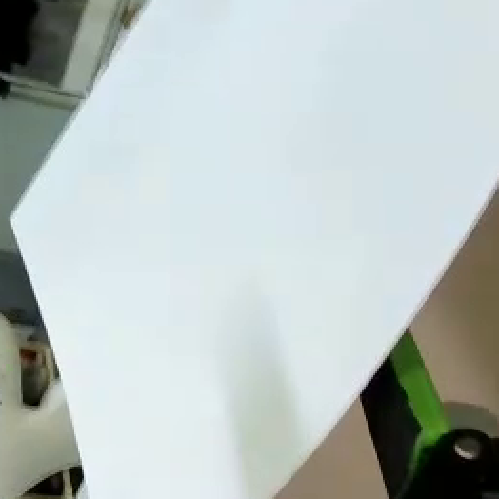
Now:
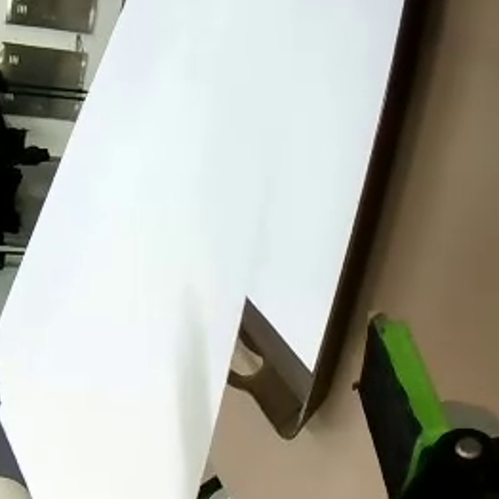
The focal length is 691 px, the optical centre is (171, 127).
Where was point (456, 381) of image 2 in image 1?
[470, 306]
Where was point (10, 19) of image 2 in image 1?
out of view
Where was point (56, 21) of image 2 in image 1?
out of view
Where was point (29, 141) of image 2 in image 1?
out of view
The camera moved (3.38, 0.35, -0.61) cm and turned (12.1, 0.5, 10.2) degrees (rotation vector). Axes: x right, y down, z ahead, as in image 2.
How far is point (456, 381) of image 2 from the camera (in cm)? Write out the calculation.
Match in image 1: (470, 306)
Lens distortion: too large to triangulate
Depth ≈ 35.3 cm
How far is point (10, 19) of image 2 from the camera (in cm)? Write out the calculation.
Match in image 1: out of view, so can't triangulate
Depth ≈ 372.0 cm
